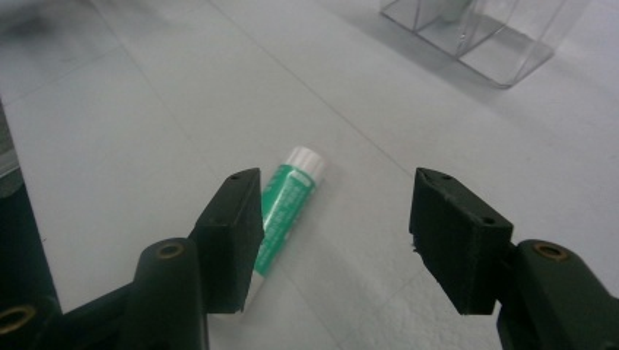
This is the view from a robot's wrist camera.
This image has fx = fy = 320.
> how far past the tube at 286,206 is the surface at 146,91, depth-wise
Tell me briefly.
By about 8.8 cm.
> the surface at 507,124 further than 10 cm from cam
yep
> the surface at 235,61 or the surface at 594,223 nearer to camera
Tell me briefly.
The surface at 594,223, by the look of it.
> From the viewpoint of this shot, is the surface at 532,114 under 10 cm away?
nope
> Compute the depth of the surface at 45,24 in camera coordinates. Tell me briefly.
31.3 cm or so.
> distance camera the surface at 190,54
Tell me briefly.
Estimated at 26.9 cm.
